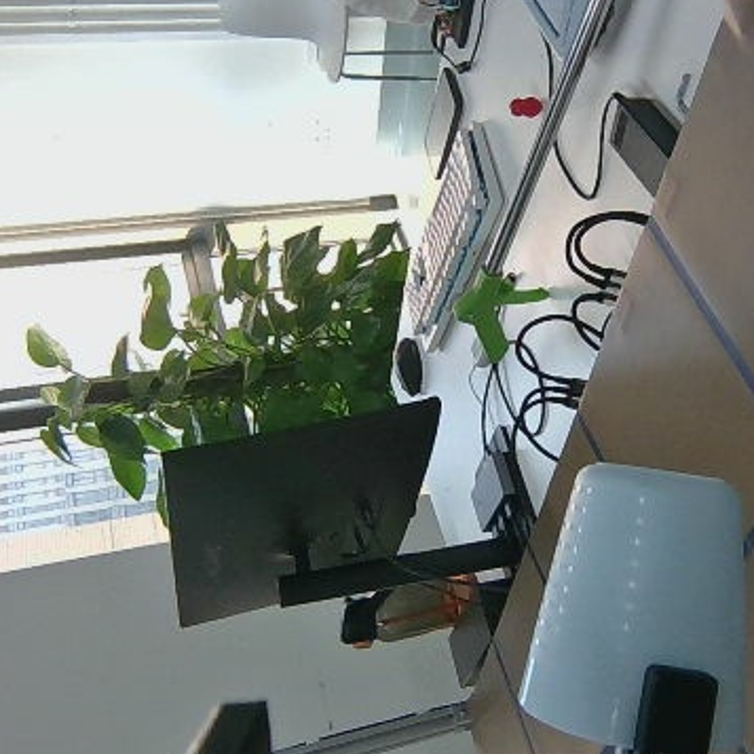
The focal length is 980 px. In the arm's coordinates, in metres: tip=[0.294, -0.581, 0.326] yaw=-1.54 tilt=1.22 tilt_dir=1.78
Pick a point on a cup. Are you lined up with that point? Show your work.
Cup: at (636, 596)
Where the gripper would land if lowered straight down: right of the image
Offset right in the image ≈ -0.123 m
Offset up in the image ≈ -0.059 m
Image right, in the arm's axes = (cos(yaw), sin(yaw)) = (cos(-1.54), sin(-1.54)) = (0.031, -1.000)
Image up, in the arm's axes = (-sin(yaw), cos(yaw)) = (1.000, 0.031)
Move = offset right * image right + offset up * image up = -0.123 * (0.031, -1.000) + (-0.059) * (1.000, 0.031) = (-0.063, 0.121) m
Target = tip + move = (0.294, -0.581) + (-0.063, 0.121) = (0.231, -0.460) m
Distance to move = sqrt((-0.063)^2 + 0.121^2) = 0.136 m
Lined up (within 0.02 m)? 0.136 >= 0.02, so no
